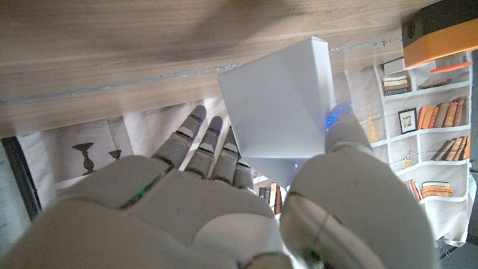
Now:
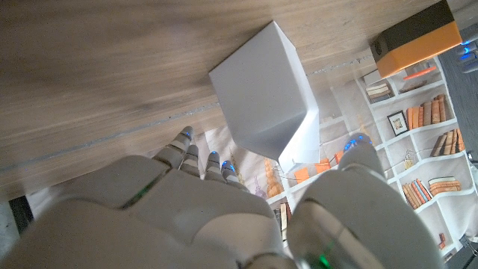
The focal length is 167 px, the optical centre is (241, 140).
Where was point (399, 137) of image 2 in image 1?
[405, 135]
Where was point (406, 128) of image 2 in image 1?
[415, 128]
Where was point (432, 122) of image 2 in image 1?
[443, 125]
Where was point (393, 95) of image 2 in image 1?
[410, 90]
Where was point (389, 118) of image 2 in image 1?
[400, 114]
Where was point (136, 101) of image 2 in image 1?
[115, 49]
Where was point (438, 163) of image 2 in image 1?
[437, 167]
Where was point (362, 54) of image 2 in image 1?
[390, 36]
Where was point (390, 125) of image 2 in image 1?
[399, 121]
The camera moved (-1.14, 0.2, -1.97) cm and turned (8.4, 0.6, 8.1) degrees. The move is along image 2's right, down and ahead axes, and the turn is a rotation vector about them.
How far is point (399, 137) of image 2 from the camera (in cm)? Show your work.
Match in image 1: (405, 135)
Lens distortion: small
With the camera's turn undone = (405, 135) rotated by (-8.4, -0.6, -8.1) degrees = (400, 137)
Parallax in x = 400 - 399 = 1 px, too small to triangulate
Depth ≈ 76.9 cm
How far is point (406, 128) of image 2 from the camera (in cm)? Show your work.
Match in image 1: (415, 128)
Lens distortion: small
With the camera's turn undone = (415, 128) rotated by (-8.4, -0.6, -8.1) degrees = (408, 129)
Parallax in x = 408 - 406 = 2 px, too small to triangulate
Depth ≈ 79.1 cm
